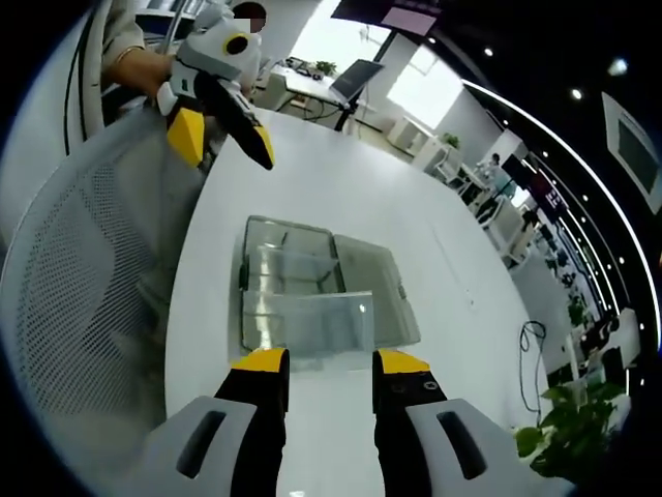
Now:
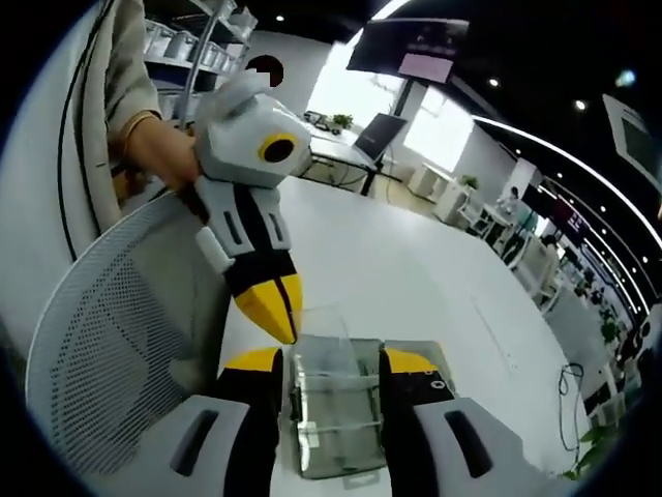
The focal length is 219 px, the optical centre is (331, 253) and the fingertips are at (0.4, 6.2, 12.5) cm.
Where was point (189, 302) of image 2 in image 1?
[157, 209]
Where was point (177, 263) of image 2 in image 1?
[152, 171]
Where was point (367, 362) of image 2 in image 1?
[318, 255]
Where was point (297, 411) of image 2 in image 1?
[244, 281]
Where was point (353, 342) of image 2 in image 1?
[304, 230]
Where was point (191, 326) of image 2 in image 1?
[158, 231]
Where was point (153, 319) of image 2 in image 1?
[123, 223]
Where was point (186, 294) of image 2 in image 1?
[155, 201]
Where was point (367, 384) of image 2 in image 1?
[316, 266]
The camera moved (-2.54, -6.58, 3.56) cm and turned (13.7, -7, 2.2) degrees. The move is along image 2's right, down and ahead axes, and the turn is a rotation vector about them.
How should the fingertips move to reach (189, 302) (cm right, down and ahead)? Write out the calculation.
In image 1: (157, 209)
Lens distortion: too large to triangulate
Estimated depth ≈ 21.7 cm
Right of the camera ≈ -16.9 cm
Down from the camera ≈ 5.9 cm
From the fingertips = (right, down, depth) - fingertips = (-16.9, 5.9, 21.7) - (0.4, 6.2, 12.5) = (-17.3, -0.3, 9.2) cm
Between the fingers? no
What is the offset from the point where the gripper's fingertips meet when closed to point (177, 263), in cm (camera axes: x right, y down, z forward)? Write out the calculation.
In image 1: (152, 171)
Lens distortion: too large to triangulate
Estimated depth ≈ 20.3 cm
Right of the camera ≈ -17.4 cm
Down from the camera ≈ 1.1 cm
From the fingertips = (right, down, depth) - fingertips = (-17.4, 1.1, 20.3) - (0.4, 6.2, 12.5) = (-17.8, -5.1, 7.8) cm
Between the fingers? no
